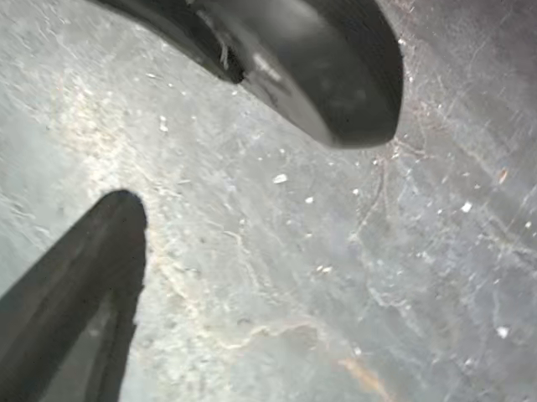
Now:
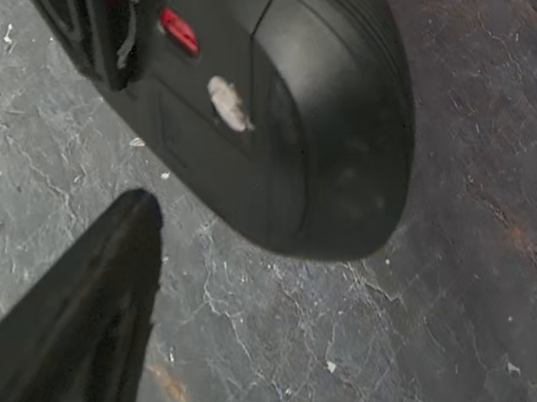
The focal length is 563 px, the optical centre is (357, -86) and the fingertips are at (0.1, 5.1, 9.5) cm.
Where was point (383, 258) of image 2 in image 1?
[521, 221]
